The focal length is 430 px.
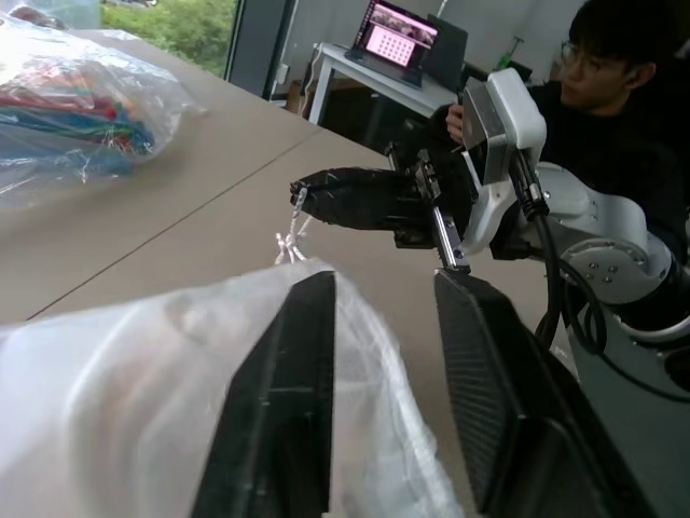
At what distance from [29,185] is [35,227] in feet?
0.094

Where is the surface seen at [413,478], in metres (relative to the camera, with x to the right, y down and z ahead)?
(0.039, 0.125, 0.243)

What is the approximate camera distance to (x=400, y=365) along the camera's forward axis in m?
0.292

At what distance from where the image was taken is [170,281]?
298 mm

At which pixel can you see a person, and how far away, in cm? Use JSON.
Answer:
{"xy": [619, 75], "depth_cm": 89.2}

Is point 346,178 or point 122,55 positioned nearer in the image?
point 346,178

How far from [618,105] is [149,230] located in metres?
1.004

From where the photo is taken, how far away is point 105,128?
1.133 ft

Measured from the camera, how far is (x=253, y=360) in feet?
0.229

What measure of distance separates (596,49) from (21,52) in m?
0.993

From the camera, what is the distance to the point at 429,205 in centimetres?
24.8

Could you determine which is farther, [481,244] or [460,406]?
[481,244]

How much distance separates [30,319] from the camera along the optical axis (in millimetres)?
237

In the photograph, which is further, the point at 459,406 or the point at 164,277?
the point at 164,277

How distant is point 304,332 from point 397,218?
0.191 meters

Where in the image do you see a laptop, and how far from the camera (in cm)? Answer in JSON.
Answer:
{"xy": [404, 32], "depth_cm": 149.9}

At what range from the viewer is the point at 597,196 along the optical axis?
0.879 feet

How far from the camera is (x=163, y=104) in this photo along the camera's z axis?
0.436 metres

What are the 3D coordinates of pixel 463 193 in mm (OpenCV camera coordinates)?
(68, -39, 246)
